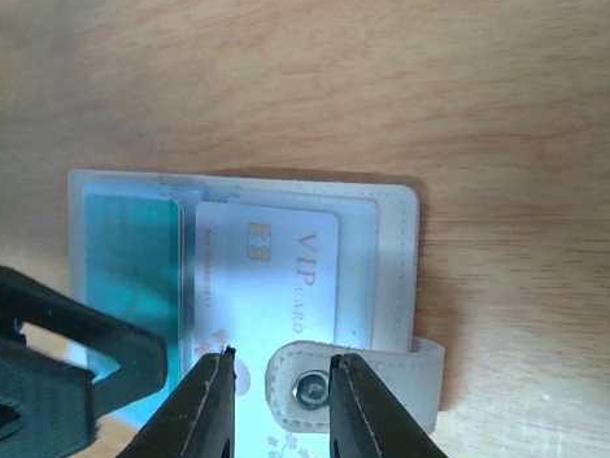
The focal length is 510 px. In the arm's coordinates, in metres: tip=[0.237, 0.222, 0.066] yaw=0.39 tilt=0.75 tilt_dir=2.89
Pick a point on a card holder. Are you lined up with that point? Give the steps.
Card holder: pixel (291, 271)
Going straight down, the gripper lands at: (400, 320)
Offset right in the image ≈ -0.035 m
Offset up in the image ≈ 0.010 m
Image right, in the arm's axes = (cos(yaw), sin(yaw)) = (cos(0.39), sin(0.39)) = (0.925, 0.380)
Image up, in the arm's axes = (-sin(yaw), cos(yaw)) = (-0.380, 0.925)
Move = offset right · image right + offset up · image up = -0.035 · (0.925, 0.380) + 0.010 · (-0.380, 0.925) = (-0.036, -0.004) m
New position = tip + move = (0.237, 0.222) + (-0.036, -0.004) = (0.201, 0.218) m
Distance to move = √((-0.036)² + (-0.004)²) = 0.036 m
Lined up (within 0.02 m)? 0.036 ≥ 0.02, so no
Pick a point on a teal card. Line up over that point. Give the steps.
Teal card: pixel (133, 235)
Going straight down, the gripper lands at: (400, 320)
Offset right in the image ≈ -0.103 m
Offset up in the image ≈ 0.018 m
Image right, in the arm's axes = (cos(yaw), sin(yaw)) = (cos(0.39), sin(0.39)) = (0.925, 0.380)
Image up, in the arm's axes = (-sin(yaw), cos(yaw)) = (-0.380, 0.925)
Move = offset right · image right + offset up · image up = -0.103 · (0.925, 0.380) + 0.018 · (-0.380, 0.925) = (-0.102, -0.022) m
New position = tip + move = (0.237, 0.222) + (-0.102, -0.022) = (0.135, 0.200) m
Distance to move = √((-0.102)² + (-0.022)²) = 0.104 m
Lined up already (within 0.02 m)? 0.104 ≥ 0.02, so no
